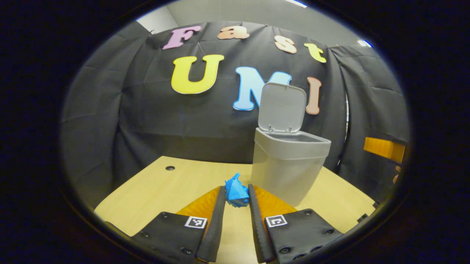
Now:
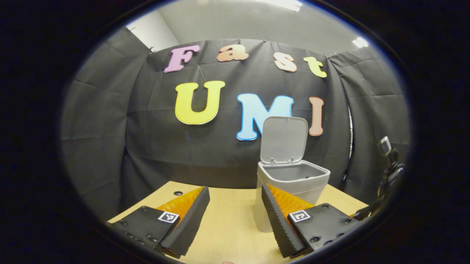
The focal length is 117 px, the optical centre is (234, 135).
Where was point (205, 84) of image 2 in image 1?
[204, 57]
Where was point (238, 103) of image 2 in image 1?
[236, 75]
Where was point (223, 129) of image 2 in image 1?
[219, 100]
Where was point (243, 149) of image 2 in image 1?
[240, 120]
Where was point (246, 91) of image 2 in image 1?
[245, 65]
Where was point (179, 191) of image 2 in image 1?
[171, 166]
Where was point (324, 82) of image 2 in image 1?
[323, 67]
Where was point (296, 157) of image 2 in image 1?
[294, 127]
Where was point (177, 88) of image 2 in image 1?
[175, 61]
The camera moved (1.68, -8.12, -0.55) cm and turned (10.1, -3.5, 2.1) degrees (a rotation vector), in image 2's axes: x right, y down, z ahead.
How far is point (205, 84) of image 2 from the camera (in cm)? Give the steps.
Same point in image 1: (204, 57)
Lens distortion: too large to triangulate
Estimated depth ≈ 74.2 cm
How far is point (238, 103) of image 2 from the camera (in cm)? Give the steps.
Same point in image 1: (236, 75)
Lens distortion: too large to triangulate
Estimated depth ≈ 74.4 cm
